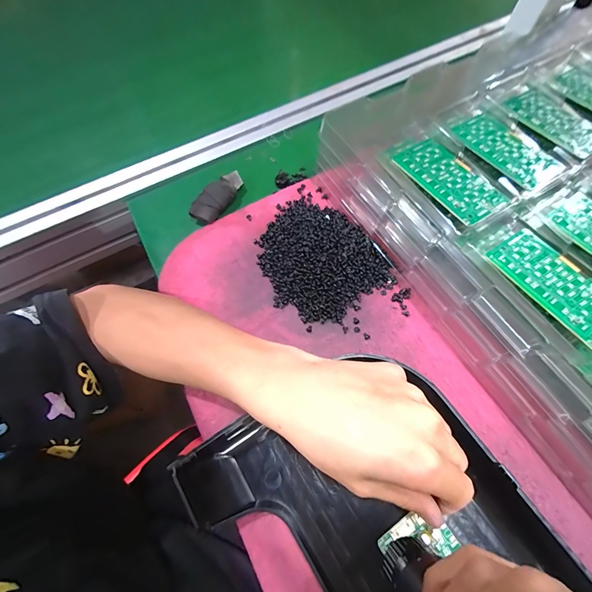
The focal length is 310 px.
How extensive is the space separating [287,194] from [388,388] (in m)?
0.236

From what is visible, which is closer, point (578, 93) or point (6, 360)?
point (6, 360)

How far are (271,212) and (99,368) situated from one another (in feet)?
0.721

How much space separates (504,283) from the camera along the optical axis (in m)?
0.240

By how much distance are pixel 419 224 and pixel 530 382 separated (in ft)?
0.474

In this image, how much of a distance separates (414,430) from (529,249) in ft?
0.598

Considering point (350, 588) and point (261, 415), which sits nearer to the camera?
point (261, 415)

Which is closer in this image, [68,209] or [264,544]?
[264,544]

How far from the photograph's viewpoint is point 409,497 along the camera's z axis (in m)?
0.191

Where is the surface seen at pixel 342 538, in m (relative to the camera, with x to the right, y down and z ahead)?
(0.033, 0.173, 0.223)

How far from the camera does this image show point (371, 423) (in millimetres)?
170

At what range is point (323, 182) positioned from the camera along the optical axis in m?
0.352

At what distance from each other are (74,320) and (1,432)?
0.294ft

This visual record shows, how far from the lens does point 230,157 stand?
38.2 centimetres

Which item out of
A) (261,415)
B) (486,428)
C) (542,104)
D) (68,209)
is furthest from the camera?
(68,209)

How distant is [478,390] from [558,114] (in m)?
0.278

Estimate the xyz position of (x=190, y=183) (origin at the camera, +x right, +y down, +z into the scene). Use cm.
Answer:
(-12.6, -13.4, 37.3)

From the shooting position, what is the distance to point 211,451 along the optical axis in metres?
0.236

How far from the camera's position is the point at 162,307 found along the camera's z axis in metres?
0.253

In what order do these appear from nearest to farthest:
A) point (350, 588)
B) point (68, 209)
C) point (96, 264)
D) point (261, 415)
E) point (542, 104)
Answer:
point (261, 415)
point (350, 588)
point (542, 104)
point (68, 209)
point (96, 264)

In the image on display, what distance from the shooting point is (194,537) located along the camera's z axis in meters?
0.337

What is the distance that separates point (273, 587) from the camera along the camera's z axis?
0.216 metres

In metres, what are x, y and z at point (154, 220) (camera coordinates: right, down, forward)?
(-0.163, -0.087, 0.360)
